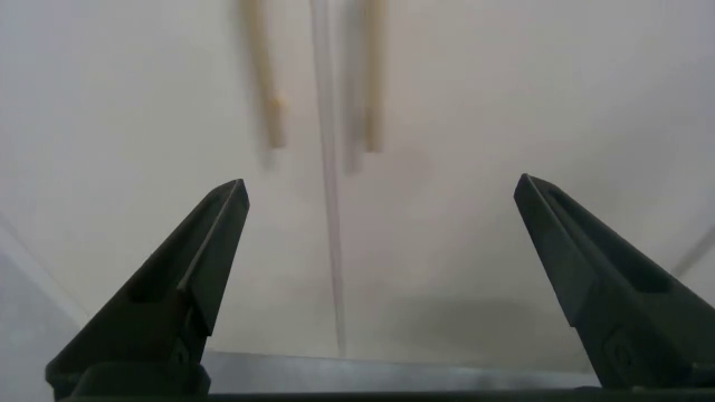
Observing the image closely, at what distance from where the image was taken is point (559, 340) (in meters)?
0.554

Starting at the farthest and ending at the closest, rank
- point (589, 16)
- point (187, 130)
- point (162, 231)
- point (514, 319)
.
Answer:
point (514, 319) > point (162, 231) > point (187, 130) > point (589, 16)

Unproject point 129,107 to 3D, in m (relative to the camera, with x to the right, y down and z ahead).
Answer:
(-0.190, -0.081, 0.299)

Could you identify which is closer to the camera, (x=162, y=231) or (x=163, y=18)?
(x=163, y=18)

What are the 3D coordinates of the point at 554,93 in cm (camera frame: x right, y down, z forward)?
(15.4, -8.6, 27.7)

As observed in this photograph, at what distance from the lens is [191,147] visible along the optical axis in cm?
32.5

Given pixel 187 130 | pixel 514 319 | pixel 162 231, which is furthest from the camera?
pixel 514 319

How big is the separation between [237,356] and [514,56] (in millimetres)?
613

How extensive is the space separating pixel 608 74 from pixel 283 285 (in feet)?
1.325

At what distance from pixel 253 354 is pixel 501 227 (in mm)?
467

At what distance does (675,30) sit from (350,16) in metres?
0.224

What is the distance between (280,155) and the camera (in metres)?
0.328

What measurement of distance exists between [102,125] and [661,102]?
464 millimetres

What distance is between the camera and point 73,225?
0.399m

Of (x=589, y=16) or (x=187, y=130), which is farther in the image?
(x=187, y=130)

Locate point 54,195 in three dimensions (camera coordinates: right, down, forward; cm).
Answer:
(-31.4, -0.9, 37.0)

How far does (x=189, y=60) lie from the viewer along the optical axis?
27.0cm

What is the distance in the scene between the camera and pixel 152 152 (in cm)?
32.9

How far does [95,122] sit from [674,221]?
566 millimetres

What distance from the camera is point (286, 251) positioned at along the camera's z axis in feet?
1.387

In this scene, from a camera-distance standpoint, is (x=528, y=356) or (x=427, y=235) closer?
(x=427, y=235)

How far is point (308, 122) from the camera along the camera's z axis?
0.304 meters

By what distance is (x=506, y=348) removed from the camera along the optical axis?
0.577 meters
